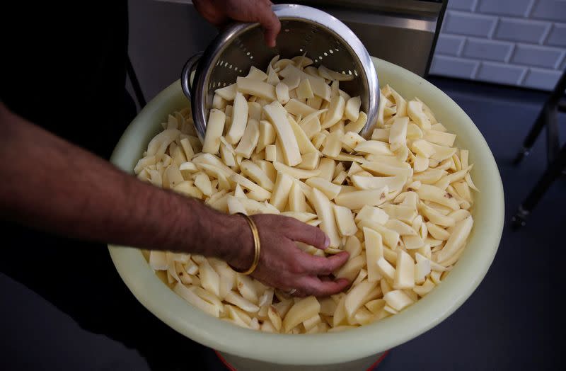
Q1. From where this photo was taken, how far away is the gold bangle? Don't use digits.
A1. Thirty-one inches.

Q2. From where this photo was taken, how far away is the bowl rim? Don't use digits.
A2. Thirty-one inches.

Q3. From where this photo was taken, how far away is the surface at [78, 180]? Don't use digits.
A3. Twenty-four inches.

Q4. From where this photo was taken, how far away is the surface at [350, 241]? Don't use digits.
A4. Thirty-five inches.

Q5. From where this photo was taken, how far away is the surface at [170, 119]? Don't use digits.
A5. Forty-one inches.

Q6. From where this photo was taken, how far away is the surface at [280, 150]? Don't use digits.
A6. Thirty-eight inches.

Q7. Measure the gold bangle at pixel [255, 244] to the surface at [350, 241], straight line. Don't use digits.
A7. Seven inches.

